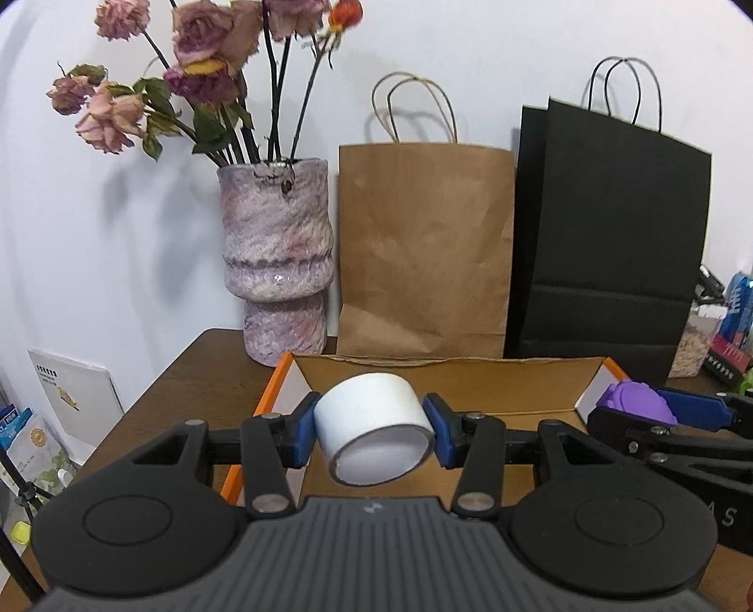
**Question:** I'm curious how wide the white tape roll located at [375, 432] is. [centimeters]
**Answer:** 3.9 centimeters wide.

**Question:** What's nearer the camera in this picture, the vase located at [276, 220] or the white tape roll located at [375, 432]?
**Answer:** Going with the white tape roll.

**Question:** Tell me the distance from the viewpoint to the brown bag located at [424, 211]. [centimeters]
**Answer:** The camera is 37.4 centimeters from the brown bag located at [424, 211].

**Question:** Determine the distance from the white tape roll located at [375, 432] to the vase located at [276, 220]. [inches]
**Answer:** It's about 10.8 inches.

